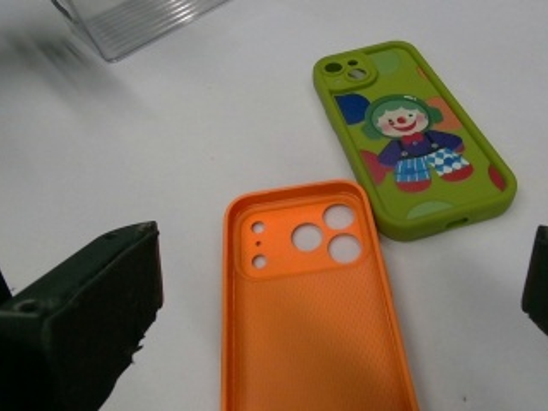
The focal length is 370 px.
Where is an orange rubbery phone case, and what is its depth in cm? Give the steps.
Pixel: (314, 355)
Edge pixels: (223, 296), (389, 296)
Size in the image = 389 − 223 = 166 px
Real size ≈ 7.6 cm
Depth = focal length × real size ÷ size in the image = 370 × 7.6 ÷ 166 = 16.9 cm
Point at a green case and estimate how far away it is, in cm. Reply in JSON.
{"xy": [434, 175], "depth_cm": 19.6}
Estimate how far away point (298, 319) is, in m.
0.169
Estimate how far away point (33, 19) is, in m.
0.388
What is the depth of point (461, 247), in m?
0.182
